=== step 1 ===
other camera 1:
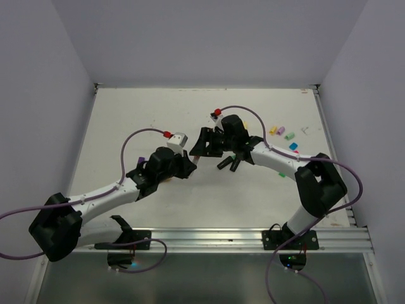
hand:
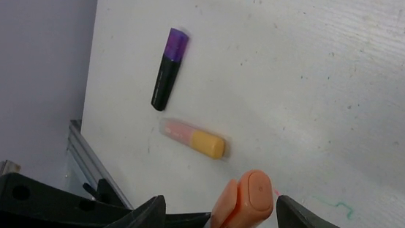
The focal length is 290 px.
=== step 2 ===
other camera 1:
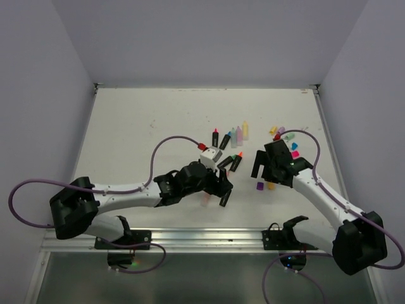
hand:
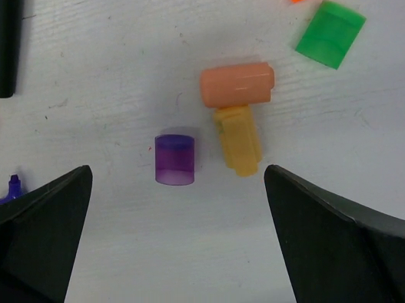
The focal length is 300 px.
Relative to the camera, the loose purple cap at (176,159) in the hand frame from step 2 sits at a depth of 194 mm.
